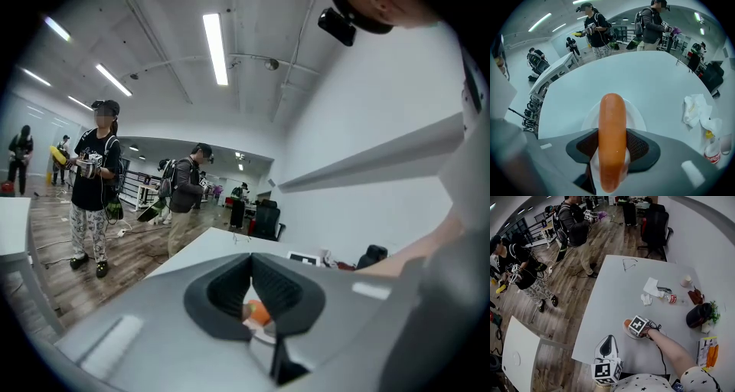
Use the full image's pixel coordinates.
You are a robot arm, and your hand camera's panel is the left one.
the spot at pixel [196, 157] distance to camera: 117.0cm
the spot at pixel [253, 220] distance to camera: 217.0cm
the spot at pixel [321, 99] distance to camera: 107.3cm
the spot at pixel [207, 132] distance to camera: 246.0cm
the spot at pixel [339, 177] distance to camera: 91.6cm
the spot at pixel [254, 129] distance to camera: 254.4cm
